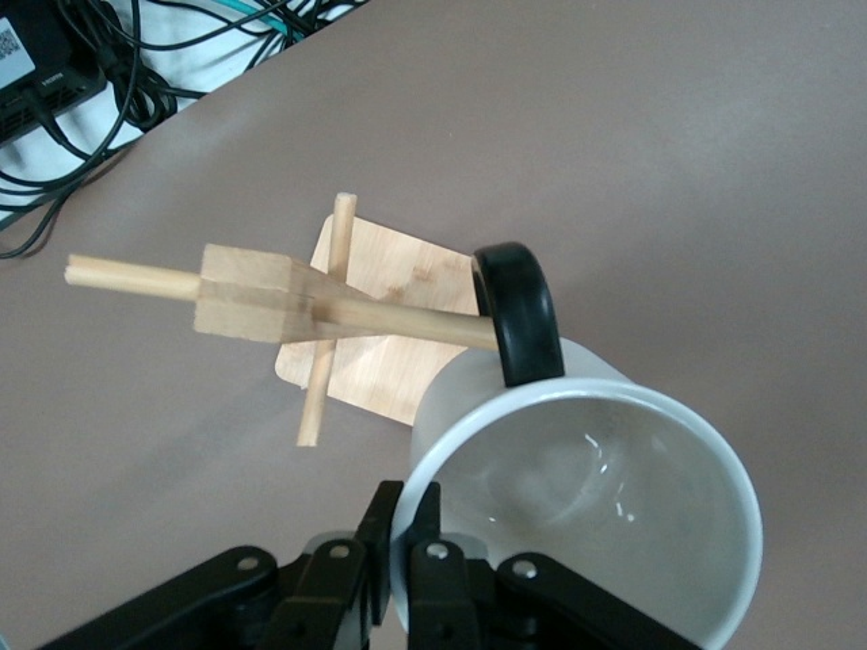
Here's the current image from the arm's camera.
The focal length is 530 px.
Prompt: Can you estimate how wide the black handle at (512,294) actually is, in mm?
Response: 16 millimeters

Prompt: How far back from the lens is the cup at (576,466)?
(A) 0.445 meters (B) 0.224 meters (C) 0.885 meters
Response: B

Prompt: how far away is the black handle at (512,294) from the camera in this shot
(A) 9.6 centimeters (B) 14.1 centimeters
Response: B

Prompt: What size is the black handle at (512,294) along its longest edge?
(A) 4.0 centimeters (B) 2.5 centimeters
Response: A

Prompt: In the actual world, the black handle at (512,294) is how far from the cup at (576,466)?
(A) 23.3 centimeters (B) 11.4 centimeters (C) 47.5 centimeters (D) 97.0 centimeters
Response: B

